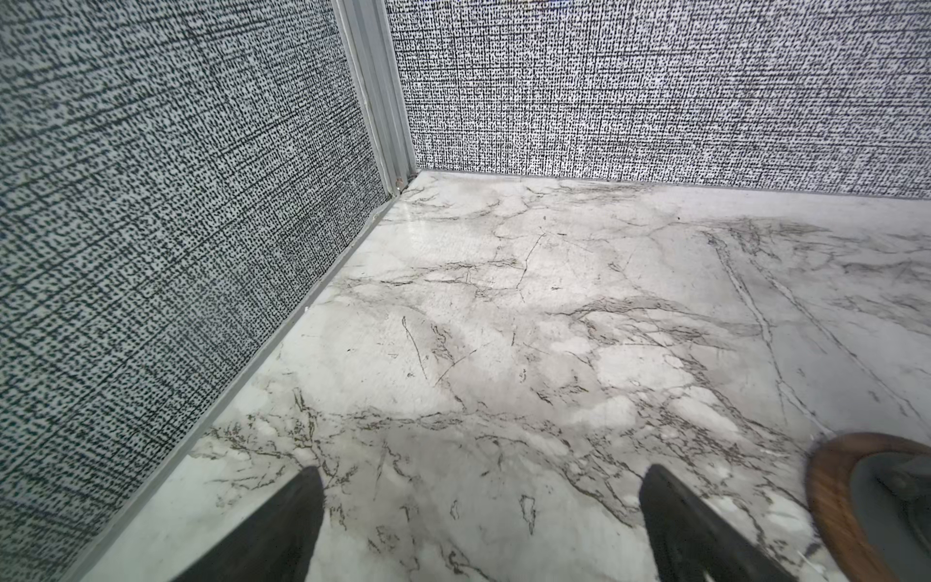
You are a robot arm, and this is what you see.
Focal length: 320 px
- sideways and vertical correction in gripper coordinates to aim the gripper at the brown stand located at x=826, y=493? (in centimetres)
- Right by 17.1 centimetres, then down by 6.3 centimetres.
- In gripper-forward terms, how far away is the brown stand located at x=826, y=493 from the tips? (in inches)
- 1.5 inches.
